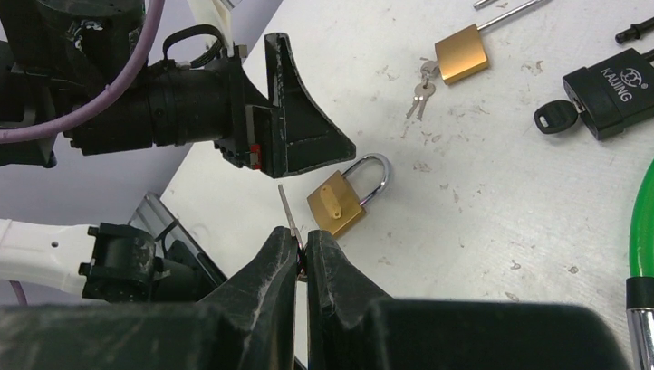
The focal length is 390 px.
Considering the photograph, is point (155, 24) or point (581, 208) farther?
point (581, 208)

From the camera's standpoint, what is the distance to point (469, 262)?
1.066 ft

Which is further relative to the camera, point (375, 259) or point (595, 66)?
point (375, 259)

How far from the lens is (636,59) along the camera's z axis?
0.952 feet

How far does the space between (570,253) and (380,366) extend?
30.4cm

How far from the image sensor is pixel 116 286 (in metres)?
0.411

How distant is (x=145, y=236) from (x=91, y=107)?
0.269 m

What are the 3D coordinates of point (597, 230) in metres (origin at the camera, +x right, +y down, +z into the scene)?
(0.189, 0.032, 0.280)

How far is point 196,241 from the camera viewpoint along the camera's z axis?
1.923ft

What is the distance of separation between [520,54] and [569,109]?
0.309ft

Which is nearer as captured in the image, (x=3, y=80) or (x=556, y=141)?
(x=3, y=80)

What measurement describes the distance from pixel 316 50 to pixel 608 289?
1.564ft

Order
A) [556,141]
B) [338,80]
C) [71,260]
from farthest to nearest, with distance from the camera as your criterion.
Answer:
[338,80] > [71,260] > [556,141]

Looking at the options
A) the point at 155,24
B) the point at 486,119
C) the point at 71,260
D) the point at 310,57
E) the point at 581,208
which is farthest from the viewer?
the point at 310,57

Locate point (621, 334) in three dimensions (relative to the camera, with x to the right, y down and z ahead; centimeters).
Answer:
(18.3, 9.3, 24.9)

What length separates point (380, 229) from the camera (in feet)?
1.286

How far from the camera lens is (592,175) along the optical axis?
29.7cm

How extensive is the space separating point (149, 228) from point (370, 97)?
45.6 cm

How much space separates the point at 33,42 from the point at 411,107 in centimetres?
33.9

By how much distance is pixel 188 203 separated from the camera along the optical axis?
2.116ft

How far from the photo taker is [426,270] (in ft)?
1.130

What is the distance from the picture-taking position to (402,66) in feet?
1.539

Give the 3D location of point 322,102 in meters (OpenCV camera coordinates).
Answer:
(-0.006, -0.112, 0.535)
